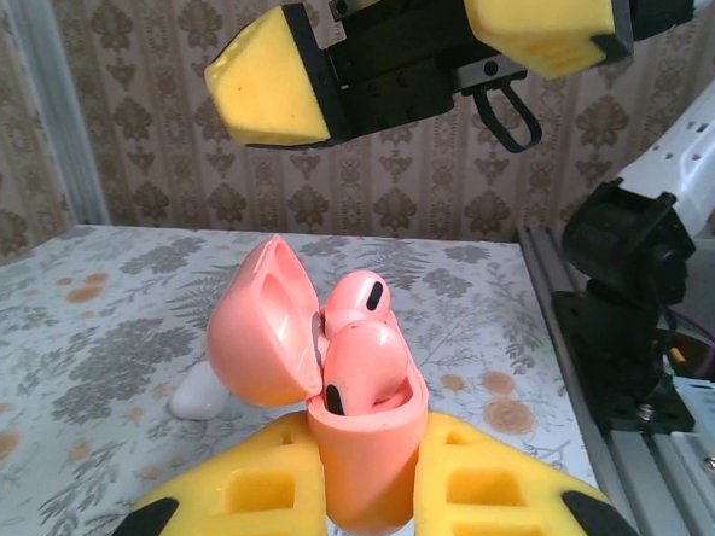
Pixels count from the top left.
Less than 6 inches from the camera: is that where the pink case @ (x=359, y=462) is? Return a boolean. True
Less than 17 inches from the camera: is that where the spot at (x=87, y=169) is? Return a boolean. False
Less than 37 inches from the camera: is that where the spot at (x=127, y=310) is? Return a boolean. True
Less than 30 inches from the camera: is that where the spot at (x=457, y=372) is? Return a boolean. True
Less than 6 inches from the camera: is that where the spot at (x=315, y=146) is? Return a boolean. False
